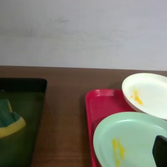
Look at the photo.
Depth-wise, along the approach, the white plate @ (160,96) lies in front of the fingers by 32.0 cm.
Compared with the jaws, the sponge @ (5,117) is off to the left.
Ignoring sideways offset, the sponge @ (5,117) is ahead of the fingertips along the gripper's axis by 19.9 cm.
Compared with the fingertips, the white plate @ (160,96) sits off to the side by 23.6 cm right.
